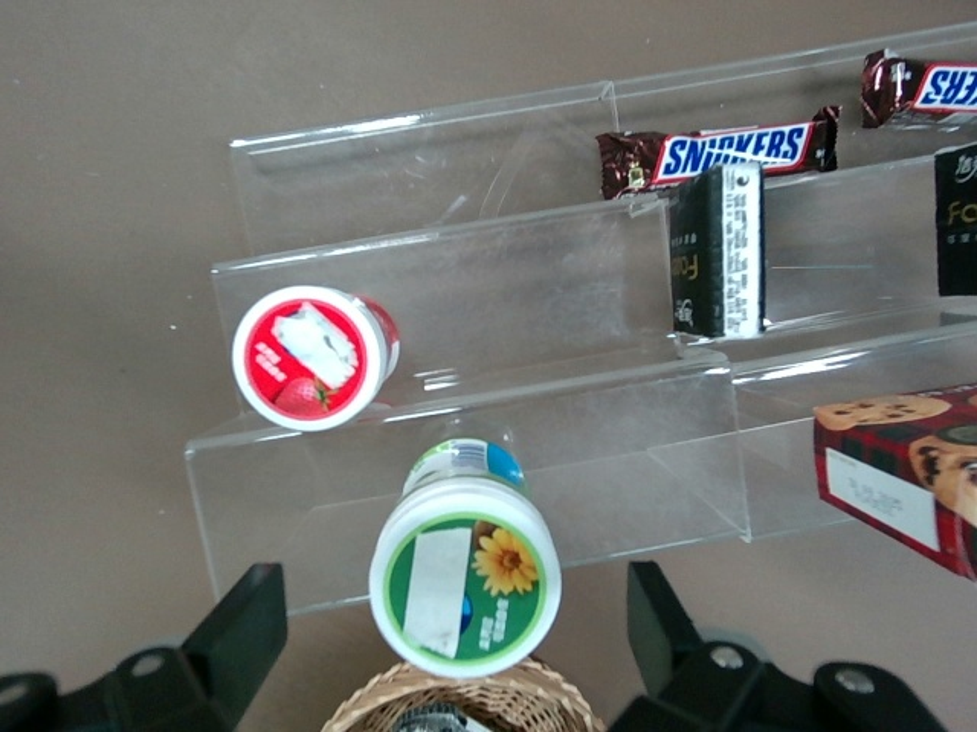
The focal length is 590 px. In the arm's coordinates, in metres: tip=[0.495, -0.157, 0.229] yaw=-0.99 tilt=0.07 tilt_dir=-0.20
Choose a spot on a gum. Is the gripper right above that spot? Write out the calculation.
Gum: pixel (464, 575)
Going straight down, the gripper lands at: (459, 562)
Gap right in the picture ≈ 0.001 m
Gap up in the picture ≈ -0.003 m
Picture right, in the arm's axes = (cos(yaw), sin(yaw)) = (cos(-0.99), sin(-0.99)) = (0.549, -0.836)
Picture up, in the arm's axes = (-sin(yaw), cos(yaw)) = (0.836, 0.549)
Move = gap right × picture right + gap up × picture up = 0.001 × (0.549, -0.836) + (-0.003) × (0.836, 0.549) = (-0.002, -0.002) m
New position = tip + move = (0.495, -0.157) + (-0.002, -0.002) = (0.493, -0.159) m
Distance to move = √((-0.002)² + (-0.002)²) = 0.003 m
Lined up (within 0.02 m)? 0.003 < 0.02, so yes
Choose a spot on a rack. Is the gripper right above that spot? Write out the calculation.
Rack: pixel (504, 397)
Going straight down, the gripper lands at: (459, 562)
Gap right in the picture ≈ 0.019 m
Gap up in the picture ≈ 0.033 m
Picture right, in the arm's axes = (cos(yaw), sin(yaw)) = (cos(-0.99), sin(-0.99)) = (0.549, -0.836)
Picture up, in the arm's axes = (-sin(yaw), cos(yaw)) = (0.836, 0.549)
Move = gap right × picture right + gap up × picture up = 0.019 × (0.549, -0.836) + 0.033 × (0.836, 0.549) = (0.038, 0.002) m
New position = tip + move = (0.495, -0.157) + (0.038, 0.002) = (0.533, -0.155) m
Distance to move = √(0.038² + 0.002²) = 0.038 m
Lined up (within 0.02 m)? 0.038 ≥ 0.02, so no
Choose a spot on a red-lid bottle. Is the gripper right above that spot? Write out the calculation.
Red-lid bottle: pixel (313, 357)
Going straight down, the gripper lands at: (459, 562)
Gap right in the picture ≈ -0.052 m
Gap up in the picture ≈ 0.053 m
Picture right, in the arm's axes = (cos(yaw), sin(yaw)) = (cos(-0.99), sin(-0.99)) = (0.549, -0.836)
Picture up, in the arm's axes = (-sin(yaw), cos(yaw)) = (0.836, 0.549)
Move = gap right × picture right + gap up × picture up = -0.052 × (0.549, -0.836) + 0.053 × (0.836, 0.549) = (0.016, 0.073) m
New position = tip + move = (0.495, -0.157) + (0.016, 0.073) = (0.511, -0.084) m
Distance to move = √(0.016² + 0.073²) = 0.075 m
Lined up (within 0.02 m)? 0.075 ≥ 0.02, so no
